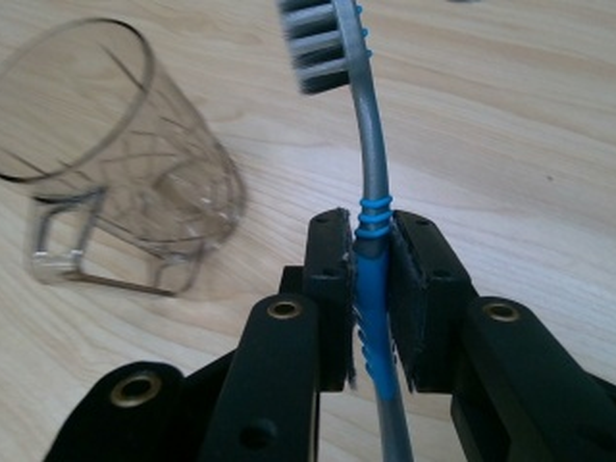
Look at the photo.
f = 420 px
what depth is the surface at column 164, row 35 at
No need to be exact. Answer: 323 millimeters
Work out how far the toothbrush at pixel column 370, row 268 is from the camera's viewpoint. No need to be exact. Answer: 96 millimeters
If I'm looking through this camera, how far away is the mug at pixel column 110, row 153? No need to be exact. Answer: 152 millimeters
